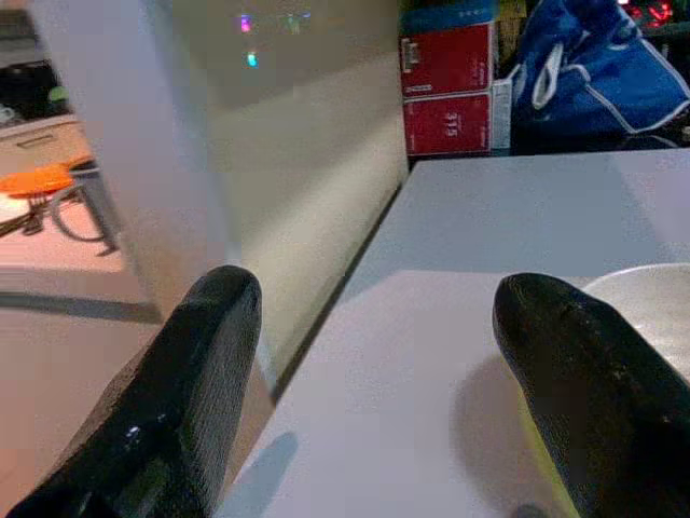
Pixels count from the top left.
Check whether the point at [473, 105] lies at a greater depth than the point at [249, 289].
yep
As seen in the photo, which lies farther from the camera: the point at [288, 389] or the blue bag near [605, 69]?
the blue bag near [605, 69]
The point at [689, 240] farther than the point at [654, 363] by?
35.0 cm
What's the distance from my viewpoint to the point at [604, 109]?
74.5 cm
Say the depth of the point at [464, 79].
75.2 cm
